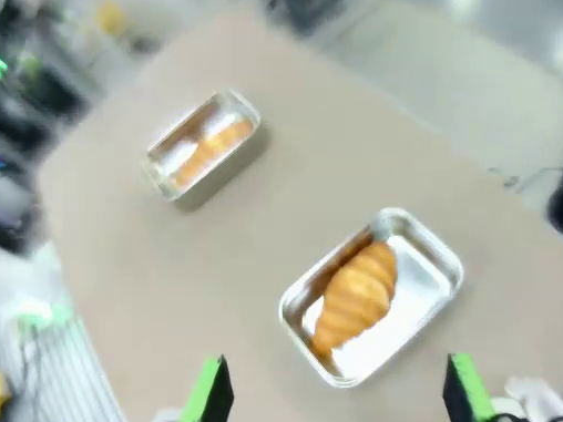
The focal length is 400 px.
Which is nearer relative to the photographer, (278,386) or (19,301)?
(278,386)

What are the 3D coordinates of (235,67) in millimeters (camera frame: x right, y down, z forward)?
(-87, -267, 714)

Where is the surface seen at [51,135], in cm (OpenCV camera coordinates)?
(-132.7, -45.0, 204.0)

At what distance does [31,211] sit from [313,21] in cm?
195.3

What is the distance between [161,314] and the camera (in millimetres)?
545

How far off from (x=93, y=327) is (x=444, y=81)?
1652 millimetres

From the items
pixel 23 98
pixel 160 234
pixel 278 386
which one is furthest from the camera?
pixel 23 98

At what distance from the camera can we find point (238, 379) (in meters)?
0.466

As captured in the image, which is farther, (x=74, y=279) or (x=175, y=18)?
(x=175, y=18)

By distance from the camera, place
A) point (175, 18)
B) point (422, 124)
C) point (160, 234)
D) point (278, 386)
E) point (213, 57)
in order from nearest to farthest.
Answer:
1. point (278, 386)
2. point (422, 124)
3. point (160, 234)
4. point (213, 57)
5. point (175, 18)

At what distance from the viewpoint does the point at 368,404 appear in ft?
1.317

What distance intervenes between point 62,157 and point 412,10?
1.839 meters

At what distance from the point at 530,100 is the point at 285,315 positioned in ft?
5.187

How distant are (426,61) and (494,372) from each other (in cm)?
166.1

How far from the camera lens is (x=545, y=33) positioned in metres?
1.550

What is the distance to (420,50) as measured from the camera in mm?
1749

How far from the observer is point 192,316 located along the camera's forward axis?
526 mm

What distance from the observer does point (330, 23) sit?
2.007 m

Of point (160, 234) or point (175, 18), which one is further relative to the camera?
point (175, 18)

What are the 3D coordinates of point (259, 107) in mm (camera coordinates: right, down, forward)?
(-37, -169, 646)

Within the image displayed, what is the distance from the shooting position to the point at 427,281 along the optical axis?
43.9cm

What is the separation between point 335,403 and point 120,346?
331 millimetres

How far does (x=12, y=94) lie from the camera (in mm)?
1620
